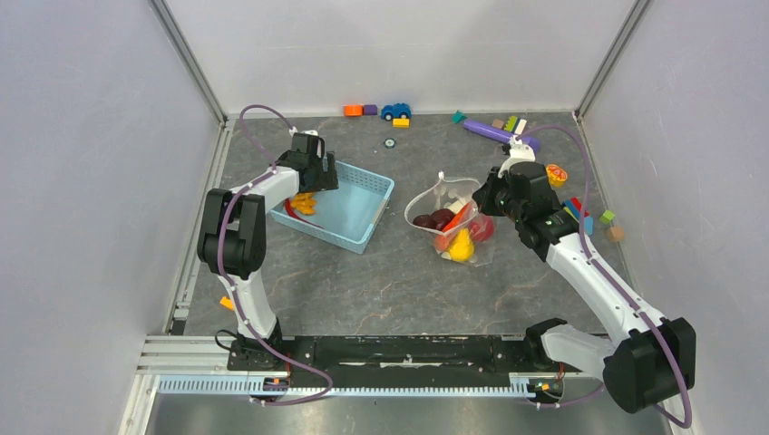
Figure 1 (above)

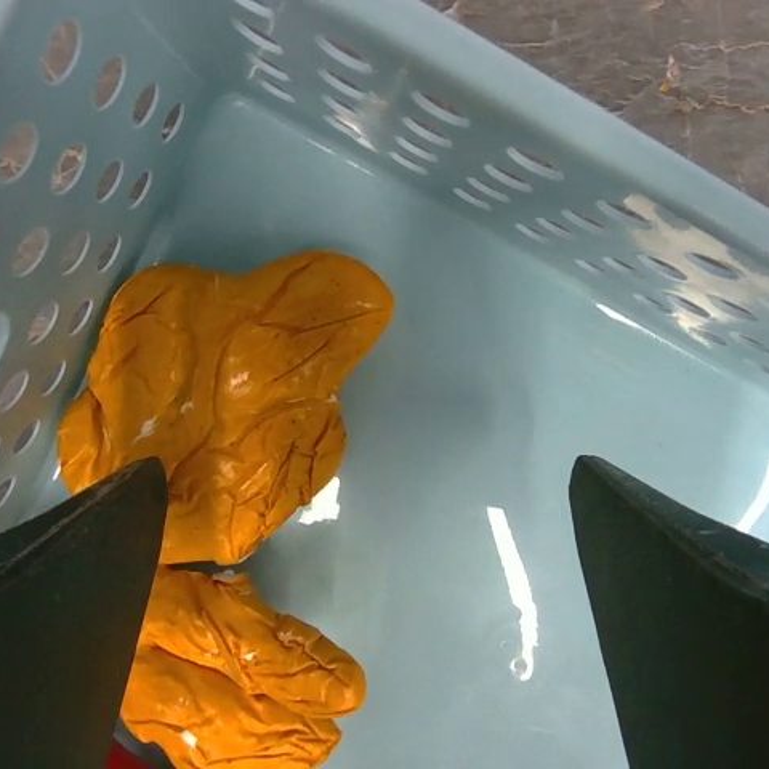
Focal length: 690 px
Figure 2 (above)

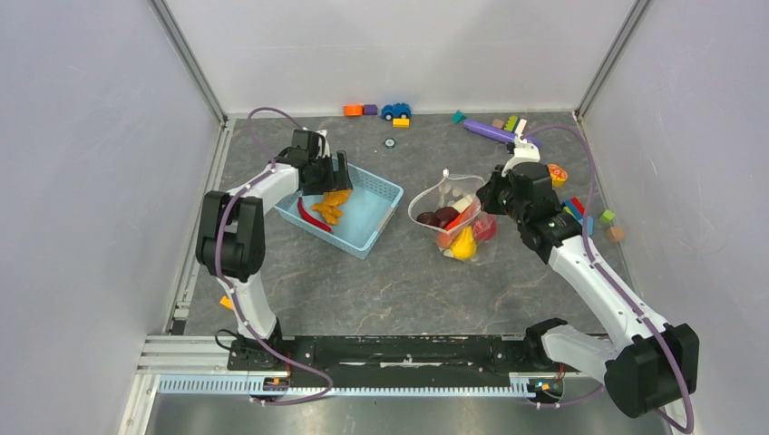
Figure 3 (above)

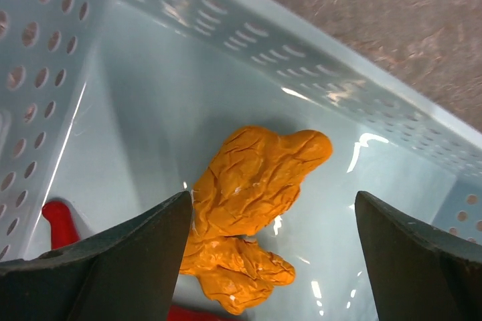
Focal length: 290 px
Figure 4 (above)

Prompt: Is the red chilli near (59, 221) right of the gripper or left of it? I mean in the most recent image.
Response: left

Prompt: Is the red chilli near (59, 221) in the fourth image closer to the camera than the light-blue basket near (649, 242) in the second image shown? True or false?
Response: false

